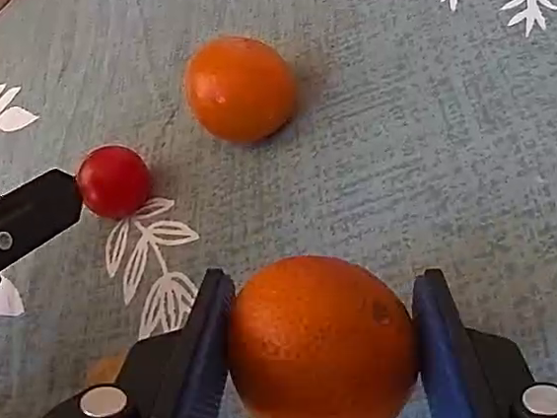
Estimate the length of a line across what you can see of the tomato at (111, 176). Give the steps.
True size ≈ 2.7 cm
Edges: (101, 147), (126, 216)
Apparent size = √((126 − 101)² + (216 − 147)²) = 73 px
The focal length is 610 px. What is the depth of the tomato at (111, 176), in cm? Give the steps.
Distance from the camera = focal length × true size ÷ apparent size = 610 × 2.7 ÷ 73 = 22.6 cm
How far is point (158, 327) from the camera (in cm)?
18.6
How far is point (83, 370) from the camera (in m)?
0.19
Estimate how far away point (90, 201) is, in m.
0.21
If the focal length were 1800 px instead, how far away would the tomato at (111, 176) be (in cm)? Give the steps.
Distance from the camera = focal length × true size ÷ apparent size = 1800 × 2.7 ÷ 73 = 66.6 cm
